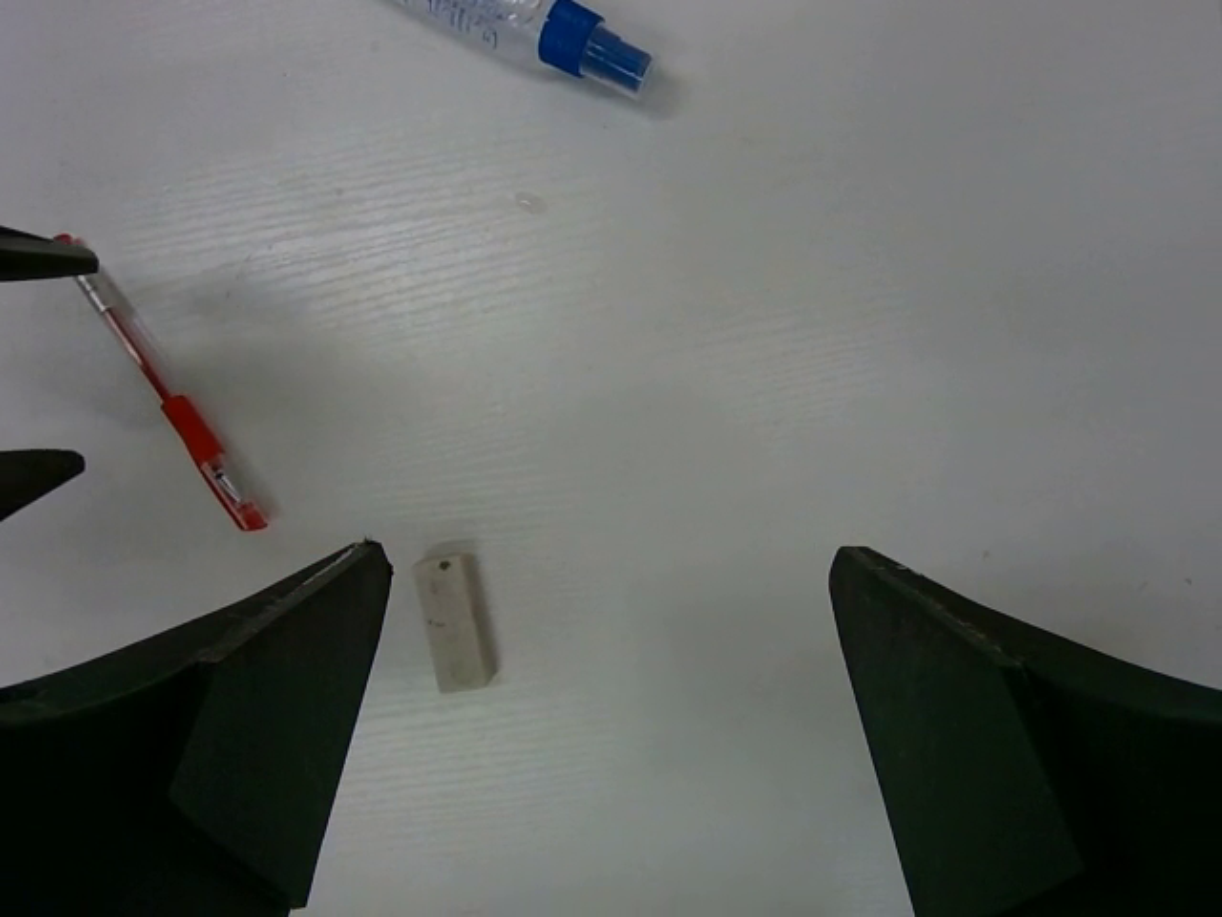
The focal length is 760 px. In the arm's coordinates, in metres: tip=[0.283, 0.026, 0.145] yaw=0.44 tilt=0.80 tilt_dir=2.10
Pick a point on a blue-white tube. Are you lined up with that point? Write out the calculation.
Blue-white tube: at (562, 37)
Spot straight below the gripper: (648, 487)
Offset right in the image: about -0.026 m
Offset up in the image: about 0.160 m
Image right, in the arm's axes = (cos(yaw), sin(yaw)) = (cos(0.44), sin(0.44)) = (0.905, 0.426)
Image up, in the arm's axes = (-sin(yaw), cos(yaw)) = (-0.426, 0.905)
Move = offset right * image right + offset up * image up = -0.026 * (0.905, 0.426) + 0.160 * (-0.426, 0.905) = (-0.092, 0.134) m
Goal = tip + move = (0.283, 0.026) + (-0.092, 0.134) = (0.191, 0.160) m
Length of the move = sqrt((-0.092)^2 + 0.134^2) = 0.163 m
Lined up (within 0.02 m)? 0.163 >= 0.02, so no
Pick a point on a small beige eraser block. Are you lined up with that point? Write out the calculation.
Small beige eraser block: at (447, 581)
Spot straight below the gripper: (648, 487)
Offset right in the image: about -0.077 m
Offset up in the image: about -0.035 m
Image right, in the arm's axes = (cos(yaw), sin(yaw)) = (cos(0.44), sin(0.44)) = (0.905, 0.426)
Image up, in the arm's axes = (-sin(yaw), cos(yaw)) = (-0.426, 0.905)
Move = offset right * image right + offset up * image up = -0.077 * (0.905, 0.426) + (-0.035) * (-0.426, 0.905) = (-0.055, -0.064) m
Goal = tip + move = (0.283, 0.026) + (-0.055, -0.064) = (0.228, -0.038) m
Length of the move = sqrt((-0.055)^2 + (-0.064)^2) = 0.084 m
Lined up (within 0.02 m)? 0.084 >= 0.02, so no
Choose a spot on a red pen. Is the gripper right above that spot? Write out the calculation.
Red pen: at (107, 300)
Spot straight below the gripper: (648, 487)
Offset right in the image: about -0.223 m
Offset up in the image: about 0.078 m
Image right, in the arm's axes = (cos(yaw), sin(yaw)) = (cos(0.44), sin(0.44)) = (0.905, 0.426)
Image up, in the arm's axes = (-sin(yaw), cos(yaw)) = (-0.426, 0.905)
Move = offset right * image right + offset up * image up = -0.223 * (0.905, 0.426) + 0.078 * (-0.426, 0.905) = (-0.235, -0.024) m
Goal = tip + move = (0.283, 0.026) + (-0.235, -0.024) = (0.048, 0.002) m
Length of the move = sqrt((-0.235)^2 + (-0.024)^2) = 0.236 m
Lined up (within 0.02 m)? 0.236 >= 0.02, so no
